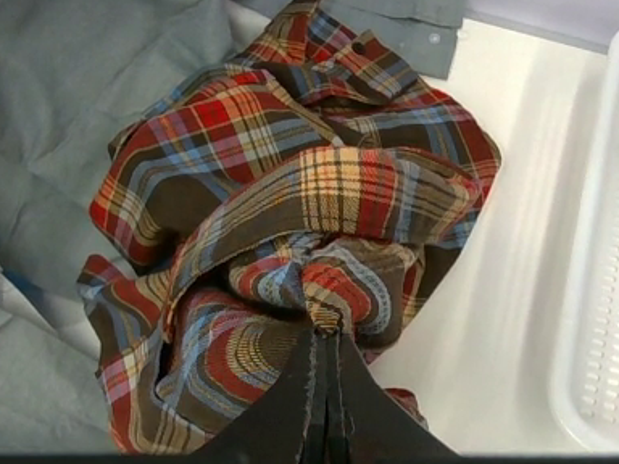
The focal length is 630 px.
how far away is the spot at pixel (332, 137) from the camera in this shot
The camera is 47.9 cm from the spot at pixel (332, 137).

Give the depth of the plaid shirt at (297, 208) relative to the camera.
That's 24.3 cm.

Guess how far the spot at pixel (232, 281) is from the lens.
Close to 23.8 cm.

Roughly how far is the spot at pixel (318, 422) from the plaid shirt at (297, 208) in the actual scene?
approx 15.8 cm

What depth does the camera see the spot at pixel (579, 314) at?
Close to 39.4 cm.

